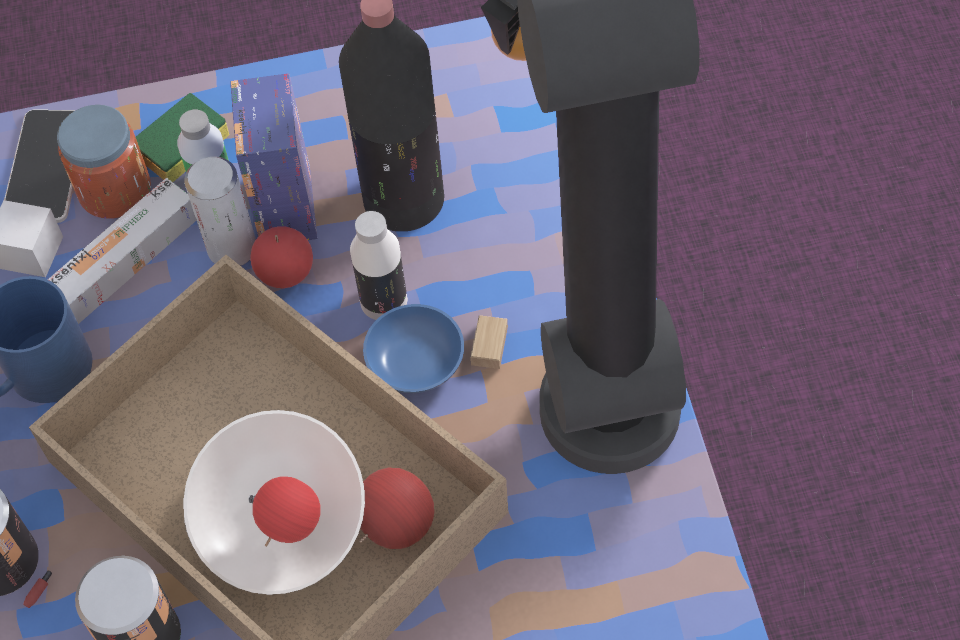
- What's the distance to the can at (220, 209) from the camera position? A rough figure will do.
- 1.7 m
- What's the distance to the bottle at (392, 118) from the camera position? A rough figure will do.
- 1.6 m
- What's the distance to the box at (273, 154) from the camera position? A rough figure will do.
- 1.7 m
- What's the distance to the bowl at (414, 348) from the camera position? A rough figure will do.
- 1.7 m
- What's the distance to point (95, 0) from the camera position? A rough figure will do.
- 3.0 m
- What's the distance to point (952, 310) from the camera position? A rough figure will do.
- 2.6 m
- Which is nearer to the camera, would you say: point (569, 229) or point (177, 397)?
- Point (569, 229)
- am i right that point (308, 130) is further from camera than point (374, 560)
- Yes
